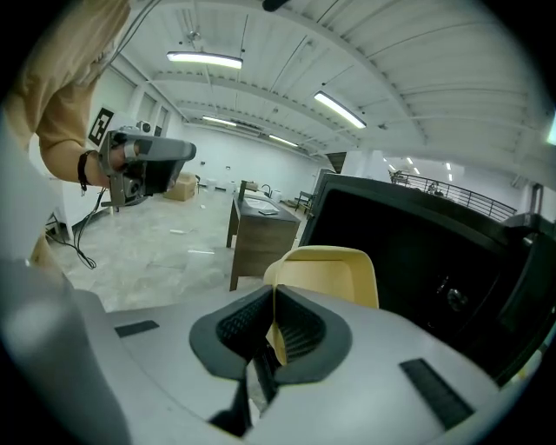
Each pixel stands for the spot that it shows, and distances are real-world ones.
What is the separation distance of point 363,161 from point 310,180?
3.11 meters

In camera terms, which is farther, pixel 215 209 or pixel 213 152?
pixel 213 152

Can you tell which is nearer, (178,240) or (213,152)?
(178,240)

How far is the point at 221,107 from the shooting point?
3.25 m

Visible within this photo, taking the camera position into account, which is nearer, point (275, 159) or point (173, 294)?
point (173, 294)

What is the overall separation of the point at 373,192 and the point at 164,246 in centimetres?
194.8

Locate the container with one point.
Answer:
(329, 274)

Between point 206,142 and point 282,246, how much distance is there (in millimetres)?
5953

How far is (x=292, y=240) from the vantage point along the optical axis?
108.6cm

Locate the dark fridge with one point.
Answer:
(426, 252)

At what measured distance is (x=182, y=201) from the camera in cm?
292.9

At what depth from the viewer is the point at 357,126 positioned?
206.4 cm

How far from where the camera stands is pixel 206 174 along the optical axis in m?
5.21

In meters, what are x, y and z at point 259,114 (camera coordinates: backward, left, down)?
(-3.452, 0.567, -3.345)

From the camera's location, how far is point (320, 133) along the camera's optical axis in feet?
12.17

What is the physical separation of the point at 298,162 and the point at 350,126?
315.5cm

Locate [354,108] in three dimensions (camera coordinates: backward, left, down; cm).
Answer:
(-191.8, -155.2, -225.3)

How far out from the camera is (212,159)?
5045mm

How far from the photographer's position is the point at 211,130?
15.045 feet
